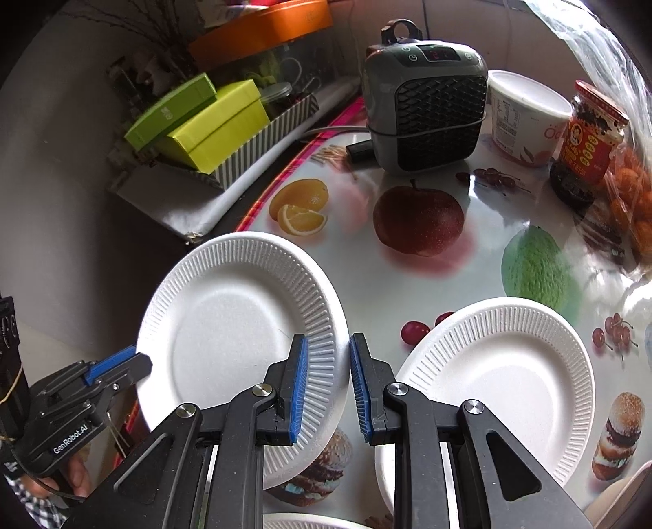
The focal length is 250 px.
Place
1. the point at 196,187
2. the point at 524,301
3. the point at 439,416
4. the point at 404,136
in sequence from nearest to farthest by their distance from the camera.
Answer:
the point at 439,416
the point at 524,301
the point at 404,136
the point at 196,187

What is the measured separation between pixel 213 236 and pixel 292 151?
0.188 meters

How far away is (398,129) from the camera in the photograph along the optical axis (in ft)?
0.562

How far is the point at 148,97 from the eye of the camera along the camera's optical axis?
1.565 ft

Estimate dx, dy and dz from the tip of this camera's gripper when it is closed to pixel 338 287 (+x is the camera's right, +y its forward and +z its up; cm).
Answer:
(1.0, 6.9, 2.8)

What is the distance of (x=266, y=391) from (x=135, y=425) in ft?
0.847

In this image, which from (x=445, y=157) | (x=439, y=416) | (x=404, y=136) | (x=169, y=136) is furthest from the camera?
(x=169, y=136)

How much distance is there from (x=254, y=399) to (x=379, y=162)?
227mm

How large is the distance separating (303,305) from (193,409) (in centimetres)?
8.6

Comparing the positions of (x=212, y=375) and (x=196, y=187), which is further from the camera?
(x=196, y=187)

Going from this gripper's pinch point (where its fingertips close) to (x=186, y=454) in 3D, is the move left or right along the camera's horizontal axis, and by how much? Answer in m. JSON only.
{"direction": "left", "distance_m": 0.039}

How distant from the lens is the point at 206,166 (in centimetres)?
31.3

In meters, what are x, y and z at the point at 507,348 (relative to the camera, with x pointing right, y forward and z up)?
(0.126, 0.136, -0.050)

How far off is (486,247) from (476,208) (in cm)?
4.3

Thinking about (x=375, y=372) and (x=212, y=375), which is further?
(x=212, y=375)

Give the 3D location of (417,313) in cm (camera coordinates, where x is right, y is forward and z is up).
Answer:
(6.7, 17.1, -2.6)

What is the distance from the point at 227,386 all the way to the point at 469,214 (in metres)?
0.238

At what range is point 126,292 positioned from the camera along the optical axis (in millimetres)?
772

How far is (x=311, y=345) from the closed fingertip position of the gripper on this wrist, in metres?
0.008

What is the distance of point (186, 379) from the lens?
15.6 centimetres

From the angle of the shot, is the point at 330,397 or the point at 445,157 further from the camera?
the point at 445,157

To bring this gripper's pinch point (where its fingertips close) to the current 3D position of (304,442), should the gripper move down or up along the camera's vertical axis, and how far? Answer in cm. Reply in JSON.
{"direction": "down", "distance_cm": 4.4}

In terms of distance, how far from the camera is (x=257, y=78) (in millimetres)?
342

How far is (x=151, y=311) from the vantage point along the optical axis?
6.82 inches

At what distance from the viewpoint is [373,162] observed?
254 mm

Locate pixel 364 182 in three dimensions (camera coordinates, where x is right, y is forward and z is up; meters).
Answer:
(0.040, 0.242, 0.096)

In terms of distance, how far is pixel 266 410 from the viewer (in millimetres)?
73
